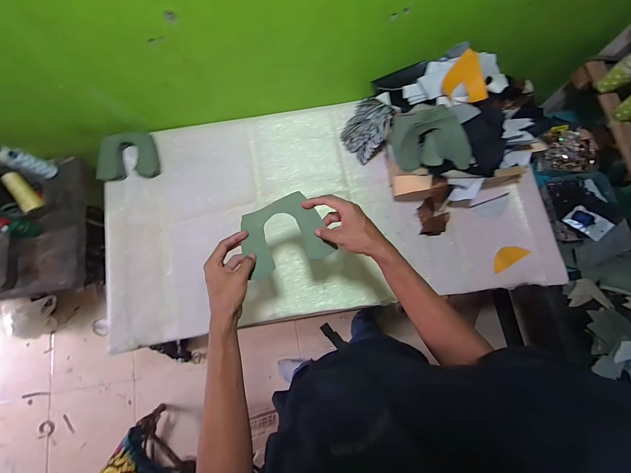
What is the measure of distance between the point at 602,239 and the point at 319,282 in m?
0.799

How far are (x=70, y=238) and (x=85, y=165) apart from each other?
0.226m

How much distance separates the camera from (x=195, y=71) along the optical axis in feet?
2.332

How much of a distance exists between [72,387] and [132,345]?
1.061 meters

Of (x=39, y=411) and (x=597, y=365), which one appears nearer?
(x=597, y=365)

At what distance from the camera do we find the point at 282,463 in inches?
11.48

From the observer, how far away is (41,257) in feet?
2.701

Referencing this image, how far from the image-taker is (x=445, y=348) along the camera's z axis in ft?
1.491

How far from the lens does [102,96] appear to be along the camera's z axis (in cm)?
74.5

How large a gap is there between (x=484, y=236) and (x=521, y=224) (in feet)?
0.346

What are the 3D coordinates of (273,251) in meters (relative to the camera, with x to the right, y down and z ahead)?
(-0.115, 0.040, 0.809)

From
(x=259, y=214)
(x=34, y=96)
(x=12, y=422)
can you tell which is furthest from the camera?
(x=12, y=422)

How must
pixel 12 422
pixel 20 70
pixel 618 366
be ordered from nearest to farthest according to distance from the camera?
1. pixel 20 70
2. pixel 618 366
3. pixel 12 422

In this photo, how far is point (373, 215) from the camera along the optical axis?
2.788 ft

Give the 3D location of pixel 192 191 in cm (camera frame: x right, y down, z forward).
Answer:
(-35.0, -12.8, 84.5)

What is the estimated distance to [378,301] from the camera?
77.5cm

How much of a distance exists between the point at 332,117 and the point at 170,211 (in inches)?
21.79

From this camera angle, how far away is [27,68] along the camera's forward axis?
0.635m

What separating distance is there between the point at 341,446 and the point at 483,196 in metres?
0.771

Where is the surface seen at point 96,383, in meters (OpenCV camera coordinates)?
(-1.053, 0.710, 1.431)

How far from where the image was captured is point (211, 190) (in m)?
0.844

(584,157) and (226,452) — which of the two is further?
(584,157)

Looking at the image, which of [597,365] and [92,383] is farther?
[92,383]
